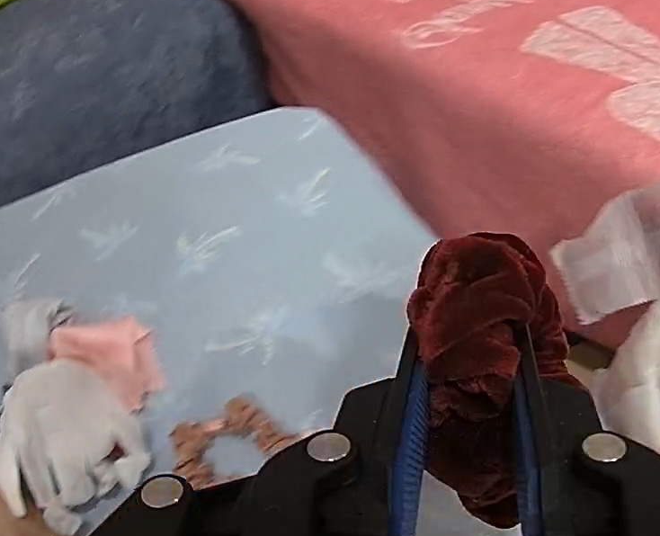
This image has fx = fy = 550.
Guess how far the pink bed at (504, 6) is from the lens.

55.3 cm.

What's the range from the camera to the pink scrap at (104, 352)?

33.2 cm.

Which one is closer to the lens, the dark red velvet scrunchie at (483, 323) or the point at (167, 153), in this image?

The dark red velvet scrunchie at (483, 323).

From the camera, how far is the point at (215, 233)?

42.1 cm.

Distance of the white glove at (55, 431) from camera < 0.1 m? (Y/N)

N.

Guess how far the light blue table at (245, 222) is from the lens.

42.6 cm.

